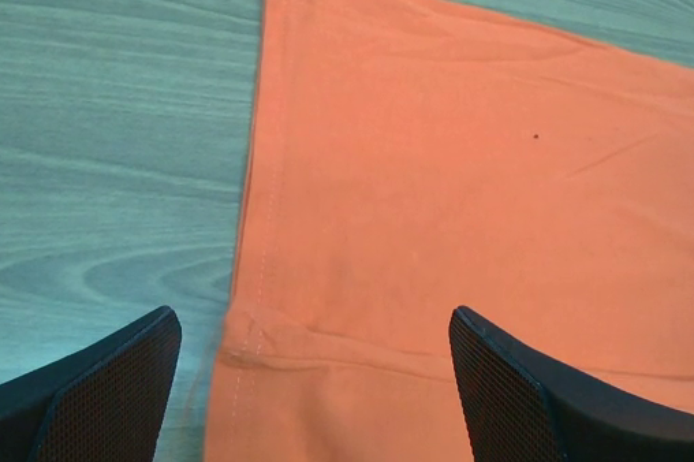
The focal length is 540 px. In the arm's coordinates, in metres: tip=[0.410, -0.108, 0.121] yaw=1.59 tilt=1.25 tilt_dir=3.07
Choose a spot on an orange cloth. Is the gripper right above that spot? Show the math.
Orange cloth: at (547, 178)
Where the gripper would land: (263, 371)
Offset right in the image ≈ 0.162 m
Offset up in the image ≈ 0.117 m
Image right, in the arm's axes = (cos(yaw), sin(yaw)) = (cos(1.59), sin(1.59)) = (-0.019, 1.000)
Image up, in the arm's axes = (-sin(yaw), cos(yaw)) = (-1.000, -0.019)
Move = offset right × image right + offset up × image up = 0.162 × (-0.019, 1.000) + 0.117 × (-1.000, -0.019) = (-0.120, 0.160) m
New position = tip + move = (0.410, -0.108) + (-0.120, 0.160) = (0.290, 0.052) m
Length of the move = √((-0.120)² + 0.160²) = 0.200 m
Lined up (within 0.02 m)? 0.200 ≥ 0.02, so no
